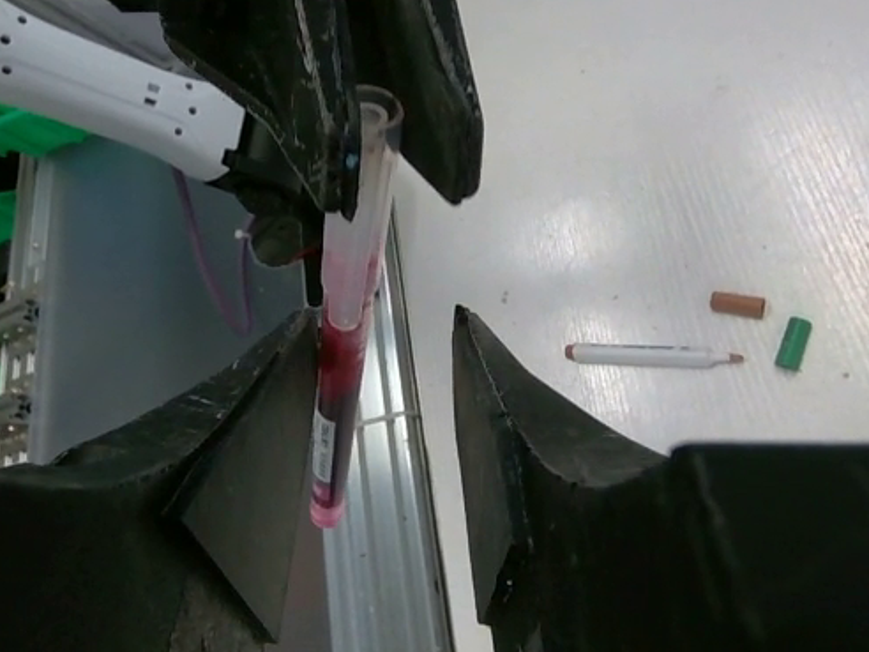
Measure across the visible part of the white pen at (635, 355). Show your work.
Real size ≈ 11.1 cm
Endpoints: (565, 353), (742, 359)
Apparent size = √((742 − 565)² + (359 − 353)²) = 177 px
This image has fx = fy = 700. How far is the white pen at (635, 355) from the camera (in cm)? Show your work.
Depth = focal length × real size / apparent size = 700 × 11.1 / 177 = 43.9 cm
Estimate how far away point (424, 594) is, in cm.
49.4
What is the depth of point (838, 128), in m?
0.438
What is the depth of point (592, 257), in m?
0.502
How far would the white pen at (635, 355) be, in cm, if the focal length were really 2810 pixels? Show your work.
Depth = focal length × real size / apparent size = 2810 × 11.1 / 177 = 176.2 cm
